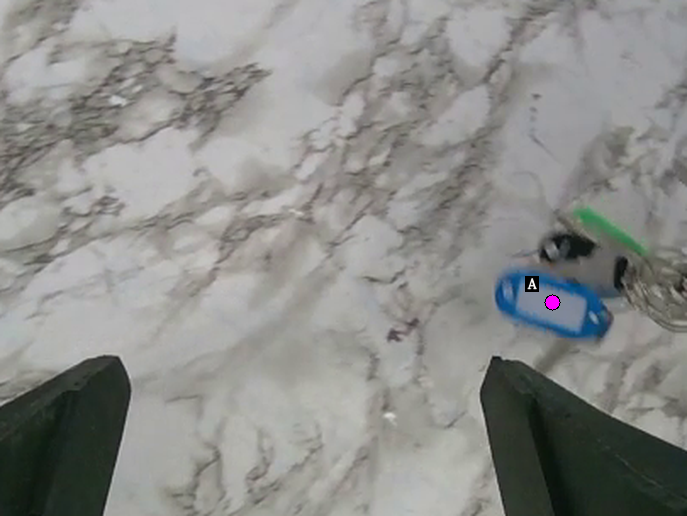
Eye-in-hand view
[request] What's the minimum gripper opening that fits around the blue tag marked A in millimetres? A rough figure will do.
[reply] 33
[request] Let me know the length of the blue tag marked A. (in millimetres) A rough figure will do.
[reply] 78
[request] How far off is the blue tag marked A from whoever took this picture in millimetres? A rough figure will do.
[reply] 417
